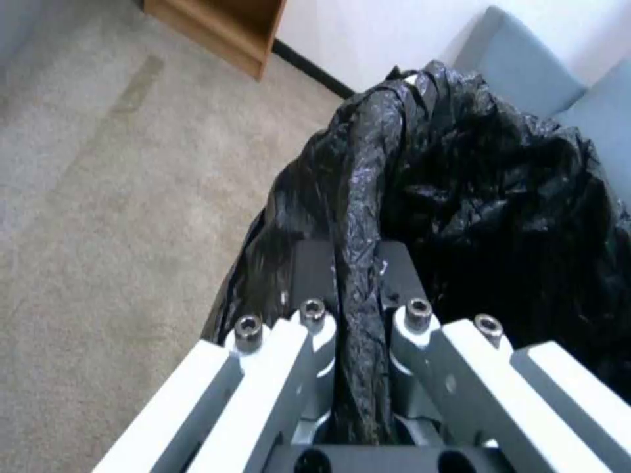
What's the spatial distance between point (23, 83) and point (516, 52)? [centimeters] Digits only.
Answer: 163.0
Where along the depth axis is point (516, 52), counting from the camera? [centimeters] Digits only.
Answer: 134.8
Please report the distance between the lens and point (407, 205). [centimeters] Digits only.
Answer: 18.6
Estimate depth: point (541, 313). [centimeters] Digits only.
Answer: 21.6
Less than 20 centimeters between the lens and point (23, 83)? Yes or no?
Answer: no
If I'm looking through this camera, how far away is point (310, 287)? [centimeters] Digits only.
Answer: 8.8
